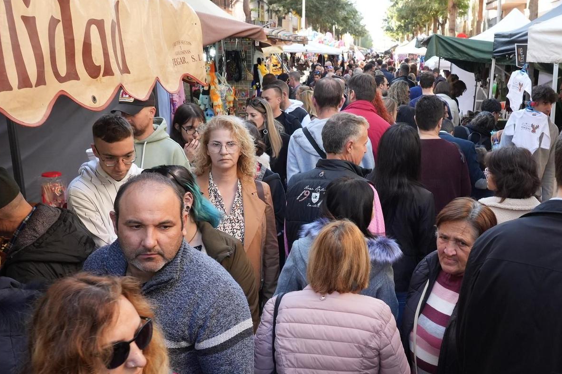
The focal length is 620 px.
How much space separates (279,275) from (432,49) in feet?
32.9

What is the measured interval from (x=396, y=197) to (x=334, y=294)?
5.26 ft

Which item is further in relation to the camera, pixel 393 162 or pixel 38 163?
pixel 38 163

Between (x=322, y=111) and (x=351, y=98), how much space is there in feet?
5.74

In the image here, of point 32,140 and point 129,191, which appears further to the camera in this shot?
point 32,140

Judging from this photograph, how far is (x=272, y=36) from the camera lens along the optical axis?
1685 centimetres

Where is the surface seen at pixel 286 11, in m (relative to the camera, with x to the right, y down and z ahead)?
(0.56, -13.47, 49.01)

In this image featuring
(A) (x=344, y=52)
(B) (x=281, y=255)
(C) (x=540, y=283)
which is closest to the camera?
(C) (x=540, y=283)

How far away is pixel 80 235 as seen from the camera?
10.1 feet

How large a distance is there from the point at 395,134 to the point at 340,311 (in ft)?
6.15

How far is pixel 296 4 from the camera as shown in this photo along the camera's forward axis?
160 feet

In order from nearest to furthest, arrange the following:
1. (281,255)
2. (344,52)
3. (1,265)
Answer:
1. (1,265)
2. (281,255)
3. (344,52)

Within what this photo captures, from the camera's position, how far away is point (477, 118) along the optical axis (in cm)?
807

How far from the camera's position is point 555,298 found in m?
1.90

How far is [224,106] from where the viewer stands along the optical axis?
39.2 feet

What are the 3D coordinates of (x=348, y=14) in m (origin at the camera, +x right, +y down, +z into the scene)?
(6.55, -16.44, 60.32)

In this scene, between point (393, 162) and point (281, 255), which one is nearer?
point (393, 162)

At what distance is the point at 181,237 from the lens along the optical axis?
2.34 meters

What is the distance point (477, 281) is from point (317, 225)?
1.31 metres

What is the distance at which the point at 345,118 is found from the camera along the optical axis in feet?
13.9

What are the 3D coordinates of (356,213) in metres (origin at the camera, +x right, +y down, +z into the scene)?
(0.41, 0.14, 3.28)

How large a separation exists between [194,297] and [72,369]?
0.70 meters

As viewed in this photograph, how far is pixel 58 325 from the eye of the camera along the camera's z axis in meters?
1.60
